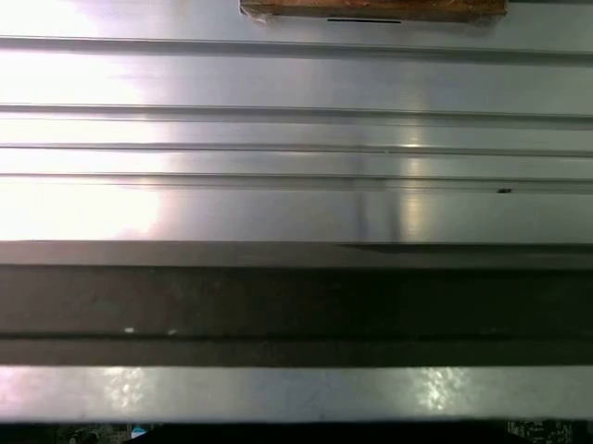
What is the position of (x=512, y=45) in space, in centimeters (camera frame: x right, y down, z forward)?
(13.3, -11.0, 22.2)

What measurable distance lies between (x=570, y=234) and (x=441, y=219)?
8.5 cm

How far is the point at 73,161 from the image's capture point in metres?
0.220

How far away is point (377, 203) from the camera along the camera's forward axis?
22.8 cm

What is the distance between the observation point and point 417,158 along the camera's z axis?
0.749 feet

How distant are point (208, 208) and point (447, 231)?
0.149m

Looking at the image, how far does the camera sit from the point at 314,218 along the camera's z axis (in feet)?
0.745

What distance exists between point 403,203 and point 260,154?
0.093 meters

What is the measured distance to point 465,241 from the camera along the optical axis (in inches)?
9.03

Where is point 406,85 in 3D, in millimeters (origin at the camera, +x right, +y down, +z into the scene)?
(68, -86, 223)

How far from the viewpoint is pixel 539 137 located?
0.751ft

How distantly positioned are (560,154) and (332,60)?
157 mm

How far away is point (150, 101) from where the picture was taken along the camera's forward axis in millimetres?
218

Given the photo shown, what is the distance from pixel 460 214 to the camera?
0.751 feet

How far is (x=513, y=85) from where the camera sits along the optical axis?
226 millimetres

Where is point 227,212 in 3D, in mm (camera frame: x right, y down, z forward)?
(-41, -8, 226)

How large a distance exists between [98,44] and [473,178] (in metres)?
0.242

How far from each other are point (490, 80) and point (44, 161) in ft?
0.909
